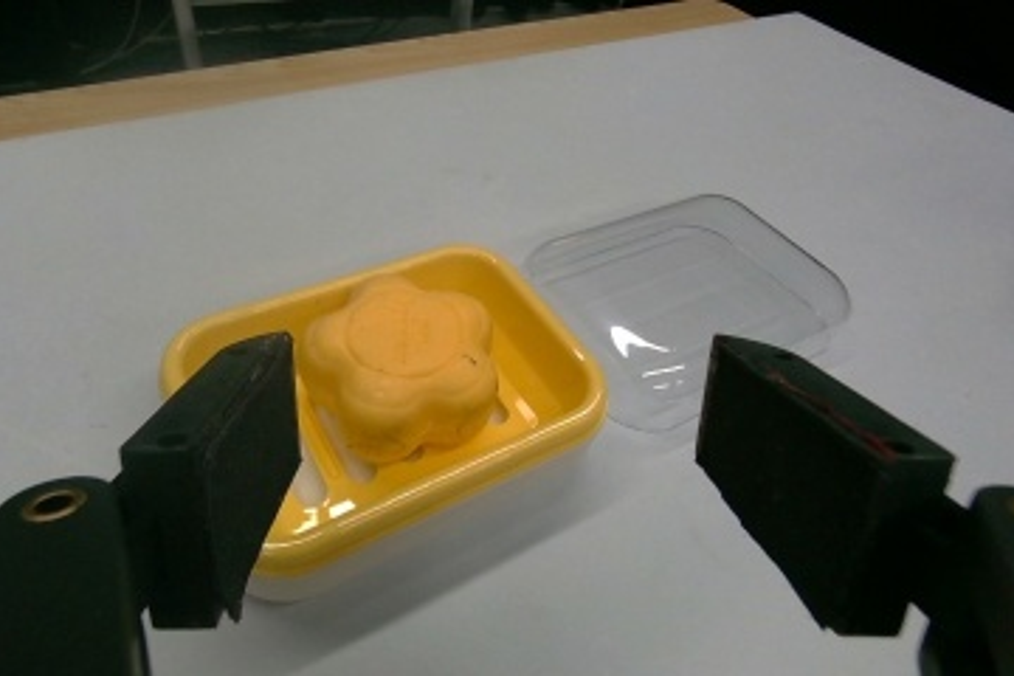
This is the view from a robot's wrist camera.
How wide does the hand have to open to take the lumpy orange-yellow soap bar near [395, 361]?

Somewhere near 6.2 centimeters.

